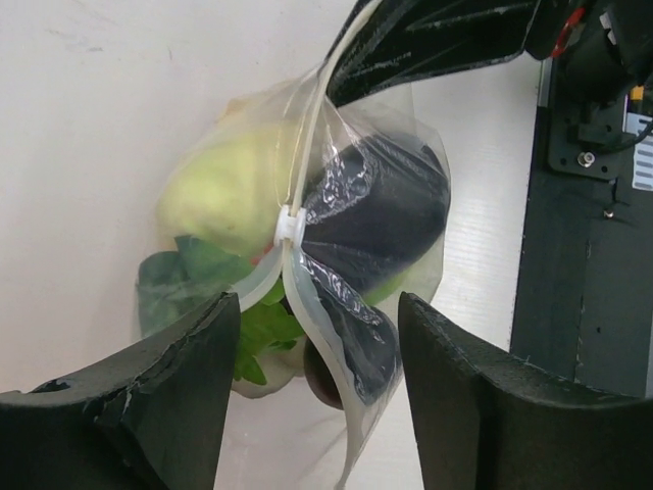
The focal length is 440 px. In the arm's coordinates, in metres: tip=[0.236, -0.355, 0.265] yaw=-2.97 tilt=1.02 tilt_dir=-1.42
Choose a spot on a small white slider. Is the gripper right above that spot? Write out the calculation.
Small white slider: pixel (290, 225)
Going straight down, the gripper lands at: (317, 304)
Gap right in the picture ≈ -0.011 m
Gap up in the picture ≈ 0.027 m
Picture right, in the arm's axes = (cos(yaw), sin(yaw)) = (cos(-2.97), sin(-2.97)) = (-0.985, -0.171)
Picture up, in the arm's axes = (-sin(yaw), cos(yaw)) = (0.171, -0.985)
Move = gap right × picture right + gap up × picture up = -0.011 × (-0.985, -0.171) + 0.027 × (0.171, -0.985) = (0.015, -0.025) m
Target = tip + move = (0.236, -0.355) + (0.015, -0.025) = (0.251, -0.380) m
Length of the move = √(0.015² + (-0.025)²) = 0.029 m
Lined up (within 0.02 m)? 0.029 ≥ 0.02, so no
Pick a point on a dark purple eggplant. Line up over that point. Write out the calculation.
Dark purple eggplant: pixel (384, 204)
Going straight down, the gripper lands at: (317, 304)
Gap right in the picture ≈ 0.026 m
Gap up in the picture ≈ 0.041 m
Picture right, in the arm's axes = (cos(yaw), sin(yaw)) = (cos(-2.97), sin(-2.97)) = (-0.985, -0.171)
Picture up, in the arm's axes = (-sin(yaw), cos(yaw)) = (0.171, -0.985)
Move = gap right × picture right + gap up × picture up = 0.026 × (-0.985, -0.171) + 0.041 × (0.171, -0.985) = (-0.019, -0.045) m
Target = tip + move = (0.236, -0.355) + (-0.019, -0.045) = (0.217, -0.400) m
Length of the move = √((-0.019)² + (-0.045)²) = 0.049 m
Lined up before the move (within 0.02 m)? 0.049 ≥ 0.02, so no
